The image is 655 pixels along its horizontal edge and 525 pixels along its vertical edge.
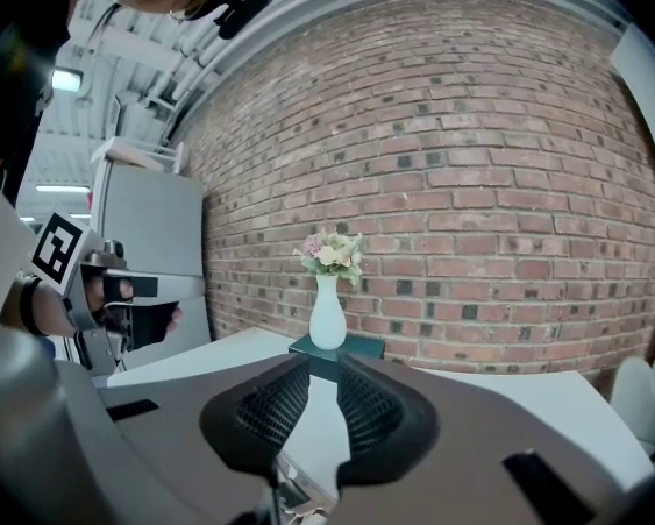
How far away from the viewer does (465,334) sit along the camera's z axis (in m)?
0.394

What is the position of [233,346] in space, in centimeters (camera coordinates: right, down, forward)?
(-36.0, 32.1, 58.2)

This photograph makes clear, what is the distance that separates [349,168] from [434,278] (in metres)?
0.422

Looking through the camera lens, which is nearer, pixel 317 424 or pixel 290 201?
pixel 317 424

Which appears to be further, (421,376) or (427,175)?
(427,175)

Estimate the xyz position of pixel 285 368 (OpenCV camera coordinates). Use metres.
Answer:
(-0.022, 0.057, 0.084)

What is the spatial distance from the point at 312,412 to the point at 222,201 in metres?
1.030

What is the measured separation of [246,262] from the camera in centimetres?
78.3

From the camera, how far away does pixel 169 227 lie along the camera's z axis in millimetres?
708

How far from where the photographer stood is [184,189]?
0.763 m

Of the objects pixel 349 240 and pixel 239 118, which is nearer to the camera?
pixel 349 240

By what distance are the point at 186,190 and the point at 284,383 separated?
1.130 m

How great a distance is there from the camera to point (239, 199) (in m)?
0.794

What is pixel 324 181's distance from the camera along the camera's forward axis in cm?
57.4

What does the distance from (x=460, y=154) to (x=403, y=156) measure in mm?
163

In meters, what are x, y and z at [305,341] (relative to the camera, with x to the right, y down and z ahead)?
(-0.067, 0.243, 0.506)

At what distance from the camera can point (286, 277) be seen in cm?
66.8

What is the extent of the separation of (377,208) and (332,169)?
21.3cm

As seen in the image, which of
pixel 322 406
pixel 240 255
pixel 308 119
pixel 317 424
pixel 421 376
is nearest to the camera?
pixel 421 376

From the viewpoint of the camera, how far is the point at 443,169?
0.406m

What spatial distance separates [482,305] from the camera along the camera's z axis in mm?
375

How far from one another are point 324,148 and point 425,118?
347 mm

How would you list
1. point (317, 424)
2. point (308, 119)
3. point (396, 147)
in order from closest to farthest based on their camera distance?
point (317, 424) → point (396, 147) → point (308, 119)
